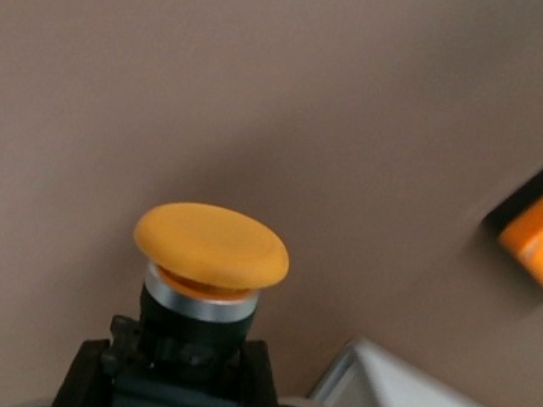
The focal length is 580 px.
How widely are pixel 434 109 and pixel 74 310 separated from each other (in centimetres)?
32.7

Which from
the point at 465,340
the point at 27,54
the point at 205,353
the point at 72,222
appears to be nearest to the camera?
the point at 205,353

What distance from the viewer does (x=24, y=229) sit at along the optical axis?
44.8 cm

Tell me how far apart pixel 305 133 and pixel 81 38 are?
181 millimetres

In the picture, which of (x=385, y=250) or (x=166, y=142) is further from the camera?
(x=385, y=250)

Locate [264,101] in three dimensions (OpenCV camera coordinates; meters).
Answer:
(-0.006, -0.076, 0.429)

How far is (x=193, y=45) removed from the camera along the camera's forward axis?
1.354 ft

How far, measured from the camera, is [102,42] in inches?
16.05

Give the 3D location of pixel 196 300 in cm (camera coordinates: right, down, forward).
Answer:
(-1.7, 2.2, 13.4)

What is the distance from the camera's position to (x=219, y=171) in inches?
17.46

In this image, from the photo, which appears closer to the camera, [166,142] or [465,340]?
[166,142]

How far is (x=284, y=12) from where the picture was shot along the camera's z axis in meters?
0.409

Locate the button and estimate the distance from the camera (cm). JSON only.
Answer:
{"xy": [205, 279], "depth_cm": 13.4}

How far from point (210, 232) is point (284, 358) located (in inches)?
14.62

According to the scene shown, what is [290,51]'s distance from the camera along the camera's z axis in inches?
16.48

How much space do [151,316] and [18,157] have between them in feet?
1.116

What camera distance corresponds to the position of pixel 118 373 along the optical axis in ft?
0.466

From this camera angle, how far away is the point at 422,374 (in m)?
0.507
